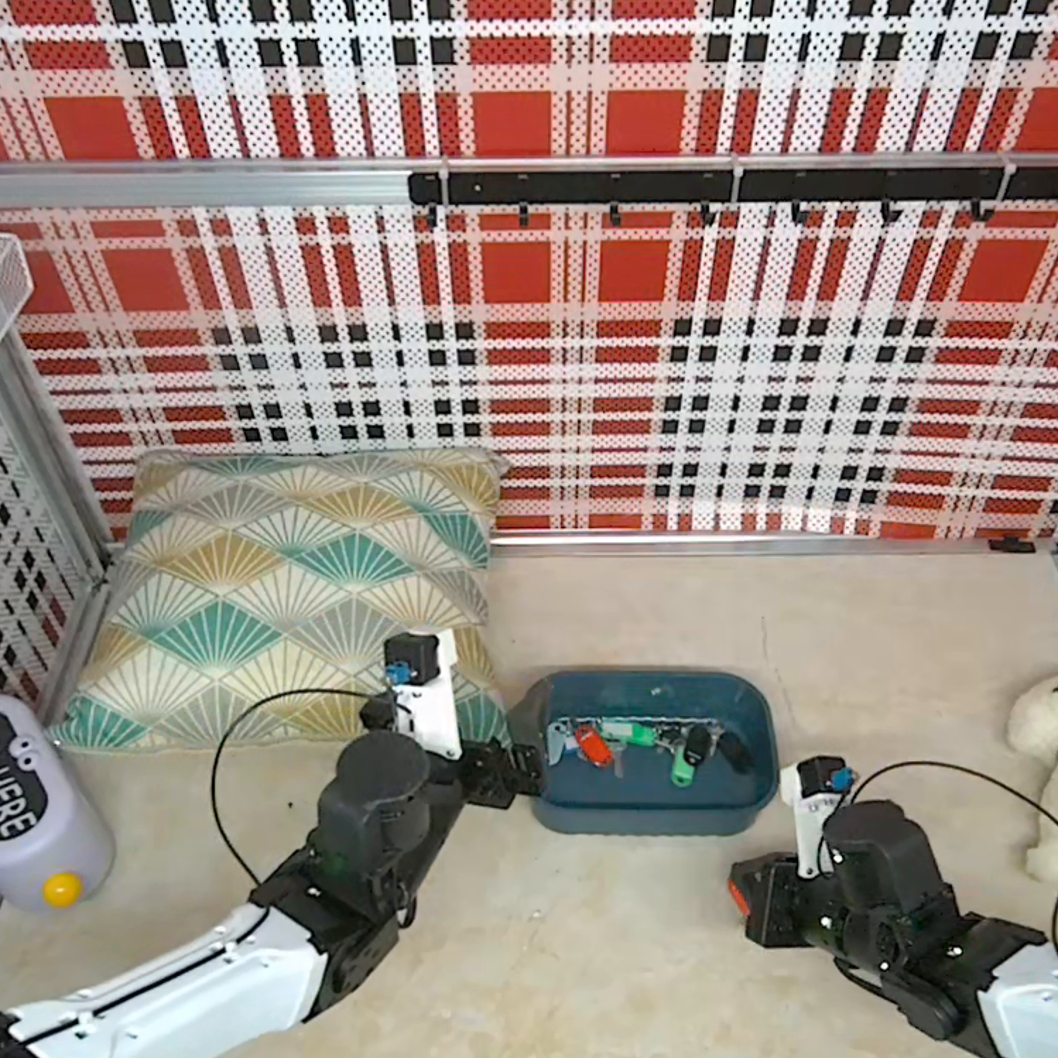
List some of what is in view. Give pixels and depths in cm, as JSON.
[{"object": "black hook rail", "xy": [981, 187], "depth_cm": 93.4}]
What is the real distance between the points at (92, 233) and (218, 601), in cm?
36.5
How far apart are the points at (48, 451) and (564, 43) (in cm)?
68.5
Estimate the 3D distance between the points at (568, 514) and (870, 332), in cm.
40.9
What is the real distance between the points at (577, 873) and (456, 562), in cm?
34.0
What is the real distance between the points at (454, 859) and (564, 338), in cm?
54.3
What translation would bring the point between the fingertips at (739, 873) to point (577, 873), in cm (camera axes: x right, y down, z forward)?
-13.8, 1.7, 7.6
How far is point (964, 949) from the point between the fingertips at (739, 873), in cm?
25.6
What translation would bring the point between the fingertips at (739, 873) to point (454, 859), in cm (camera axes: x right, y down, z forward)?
-25.4, 0.5, 8.1
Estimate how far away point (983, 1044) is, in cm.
62.7
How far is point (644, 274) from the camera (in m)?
1.014
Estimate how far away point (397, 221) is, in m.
0.970
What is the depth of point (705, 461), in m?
1.220
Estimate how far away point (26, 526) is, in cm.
115.1
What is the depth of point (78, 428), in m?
1.160
